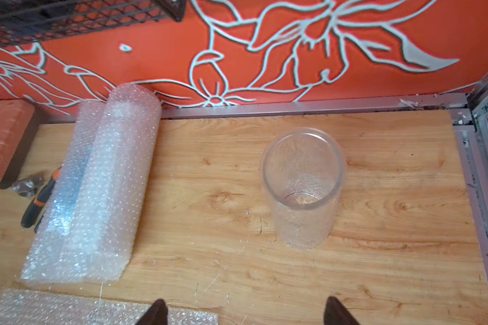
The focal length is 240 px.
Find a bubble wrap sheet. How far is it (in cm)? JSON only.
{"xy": [82, 246], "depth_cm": 33.8}
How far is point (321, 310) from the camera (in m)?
0.322
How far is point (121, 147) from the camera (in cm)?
39.6
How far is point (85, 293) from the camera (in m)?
0.405
